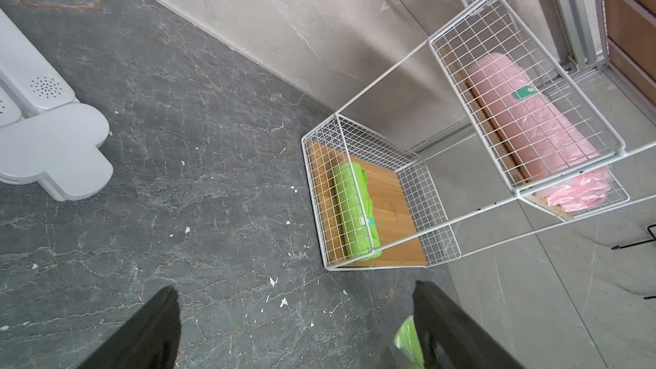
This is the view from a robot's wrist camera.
How much do the fingers need to go left or right to get in line with the outermost pink roll at (549,144)? In millimeters, please. No need to be exact. Spell it out.
Two hundred twenty-one millimetres to the right
Where's the green roll at (360,232) relative to the claw, left or right?
Right
Robot self-check: advance 68 millimetres in gripper direction; still short of the outermost pink roll at (549,144)? Write 1 for yes and 0 for no.
1
